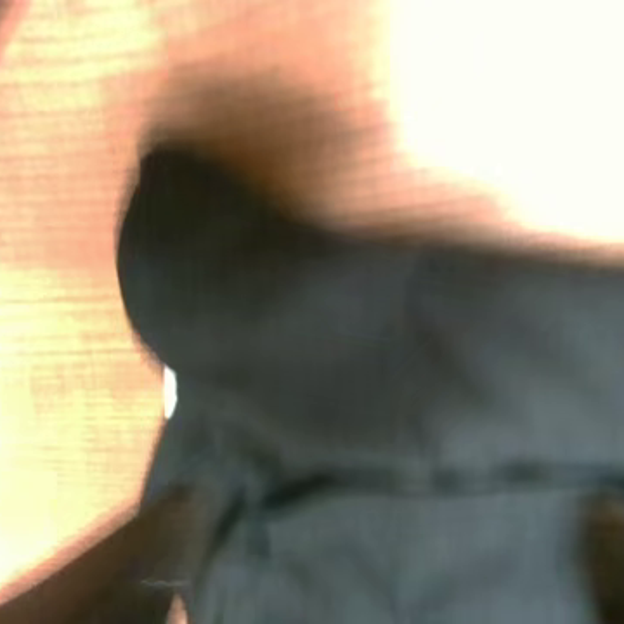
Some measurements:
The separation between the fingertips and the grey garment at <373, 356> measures 4.6 inches.
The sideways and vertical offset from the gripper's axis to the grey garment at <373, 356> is 0.2 inches left and 1.4 inches down.
